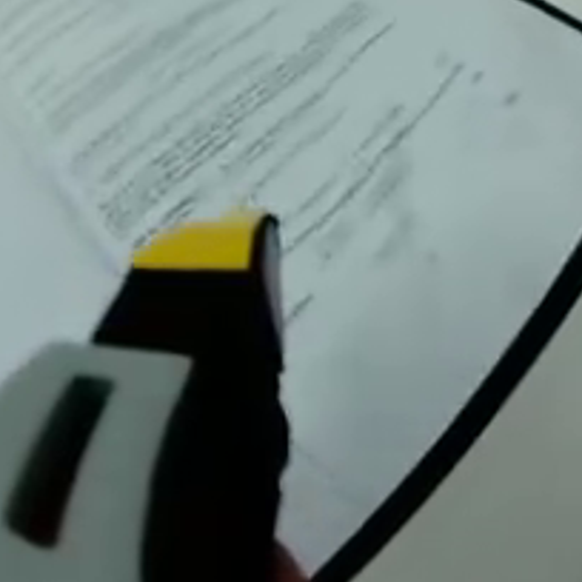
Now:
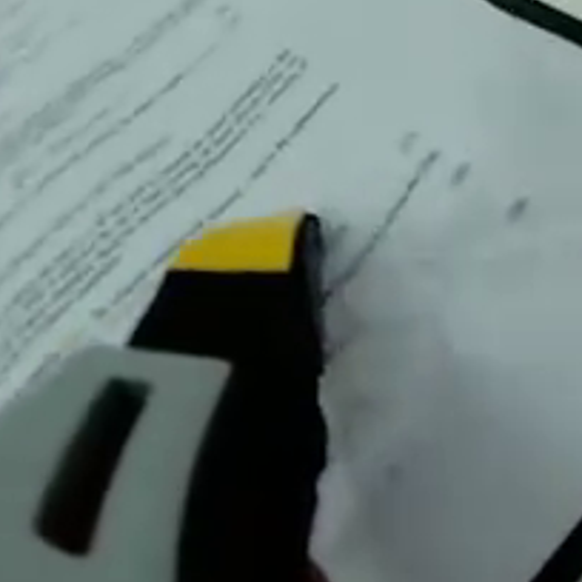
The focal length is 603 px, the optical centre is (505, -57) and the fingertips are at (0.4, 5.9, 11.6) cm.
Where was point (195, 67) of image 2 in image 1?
[286, 5]
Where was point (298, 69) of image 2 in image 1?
[366, 14]
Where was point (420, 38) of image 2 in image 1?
[448, 2]
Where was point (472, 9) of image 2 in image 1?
out of view
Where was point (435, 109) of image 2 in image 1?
[457, 45]
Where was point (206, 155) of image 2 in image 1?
[301, 64]
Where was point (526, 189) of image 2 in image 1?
[513, 99]
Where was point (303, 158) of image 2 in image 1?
[366, 70]
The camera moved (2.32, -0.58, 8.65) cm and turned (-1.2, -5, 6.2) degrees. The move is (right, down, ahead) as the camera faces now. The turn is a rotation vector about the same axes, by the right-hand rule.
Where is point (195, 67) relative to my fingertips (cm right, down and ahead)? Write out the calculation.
Same point in image 1: (286, 5)
Lens distortion: too large to triangulate
Depth ≈ 15.0 cm
Right of the camera ≈ -8.7 cm
Down from the camera ≈ 3.4 cm
From the fingertips = (right, down, depth) − fingertips = (-8.7, 3.4, 15.0) − (0.4, 5.9, 11.6) = (-9.1, -2.5, 3.4) cm
Would the fingertips close on that exact spot? no
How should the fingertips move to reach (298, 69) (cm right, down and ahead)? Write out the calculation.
Same point in image 1: (366, 14)
Lens distortion: significant, but it mostly cancels in the depth
Corrected for the turn = (366, 14) rotated by (1.2, 5, -6.2) degrees = (428, 12)
Disparity in x = 428 − 298 = 130 px
Pixels from centre = 428 − 505 = -77 px
Depth = (focal length × move right − pixels from centre × move ahead) ÷ disparity = (603 × 2.32 − (-77) × 8.65) ÷ 130 = (1398.96 − (-666.05)) ÷ 130 = 2065.01 ÷ 130 = 15.9 cm
Right of the camera ≈ -5.8 cm
Down from the camera ≈ 3.5 cm
From the fingertips = (right, down, depth) − fingertips = (-5.8, 3.5, 15.9) − (0.4, 5.9, 11.6) = (-6.2, -2.4, 4.3) cm
Would the fingertips close on that exact spot? no
